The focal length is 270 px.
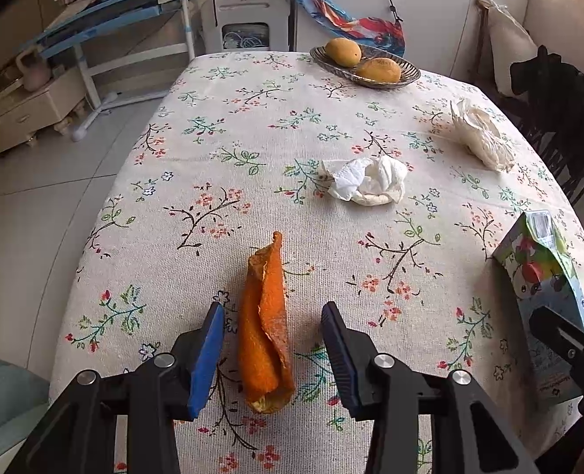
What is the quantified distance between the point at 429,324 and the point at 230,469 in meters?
0.12

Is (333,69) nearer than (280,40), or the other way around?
(333,69)

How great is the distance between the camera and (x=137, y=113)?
3.384 feet

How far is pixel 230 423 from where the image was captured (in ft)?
0.31

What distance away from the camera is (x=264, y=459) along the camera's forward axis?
0.280 feet

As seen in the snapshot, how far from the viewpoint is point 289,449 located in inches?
3.51

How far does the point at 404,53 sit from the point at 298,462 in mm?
1382

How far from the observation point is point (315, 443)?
3.59 inches

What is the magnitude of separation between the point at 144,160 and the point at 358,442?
0.23m

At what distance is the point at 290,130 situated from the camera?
21.4cm

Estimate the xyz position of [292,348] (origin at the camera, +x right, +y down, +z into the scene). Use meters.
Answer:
(0.001, 0.051, 0.118)

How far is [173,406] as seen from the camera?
0.06 m

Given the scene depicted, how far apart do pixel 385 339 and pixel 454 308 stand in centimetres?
5.1

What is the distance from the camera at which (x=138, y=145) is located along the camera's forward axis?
0.20 m

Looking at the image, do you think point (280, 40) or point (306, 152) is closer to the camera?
point (306, 152)

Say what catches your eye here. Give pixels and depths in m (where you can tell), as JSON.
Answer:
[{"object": "floor tiles", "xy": [8, 227]}, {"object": "orange peel", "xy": [266, 328], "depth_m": 0.102}]

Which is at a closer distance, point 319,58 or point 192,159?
point 192,159

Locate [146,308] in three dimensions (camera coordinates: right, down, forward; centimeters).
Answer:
(-7.4, 3.7, 12.1)
